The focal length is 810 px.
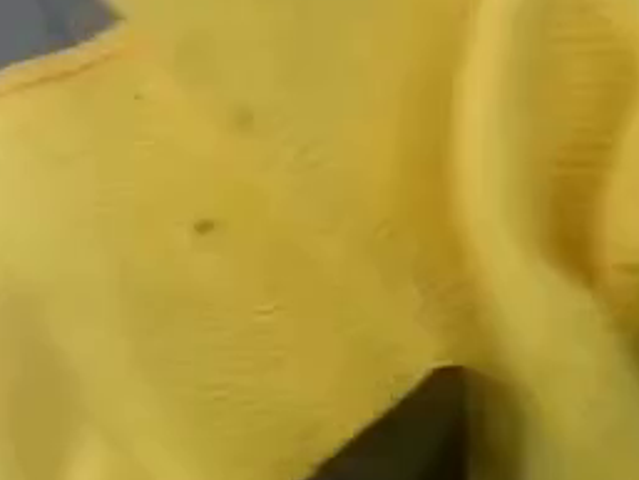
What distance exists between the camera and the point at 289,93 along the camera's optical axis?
11.3 centimetres

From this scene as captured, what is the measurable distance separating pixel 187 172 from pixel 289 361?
0.032m

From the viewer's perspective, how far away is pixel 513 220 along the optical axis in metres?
0.086

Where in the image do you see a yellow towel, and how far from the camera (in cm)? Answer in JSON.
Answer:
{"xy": [443, 195], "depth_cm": 10.0}

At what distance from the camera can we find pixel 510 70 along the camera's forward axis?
0.091 m

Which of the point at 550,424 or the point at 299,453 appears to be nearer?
the point at 550,424

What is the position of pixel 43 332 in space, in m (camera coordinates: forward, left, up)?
(0.128, 0.039, -0.014)

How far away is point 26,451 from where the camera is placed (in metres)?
0.128

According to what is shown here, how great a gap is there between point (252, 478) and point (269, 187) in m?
0.038

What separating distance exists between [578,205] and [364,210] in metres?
0.029

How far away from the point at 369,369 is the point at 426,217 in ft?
0.067

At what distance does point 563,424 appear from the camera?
77 millimetres

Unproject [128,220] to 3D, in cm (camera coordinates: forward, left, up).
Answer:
(12.4, 2.6, 0.3)

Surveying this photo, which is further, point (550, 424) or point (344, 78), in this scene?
point (344, 78)

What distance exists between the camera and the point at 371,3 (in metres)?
0.110

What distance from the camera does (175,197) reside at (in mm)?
122

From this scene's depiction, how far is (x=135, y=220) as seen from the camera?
0.124 metres

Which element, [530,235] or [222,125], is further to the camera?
[222,125]
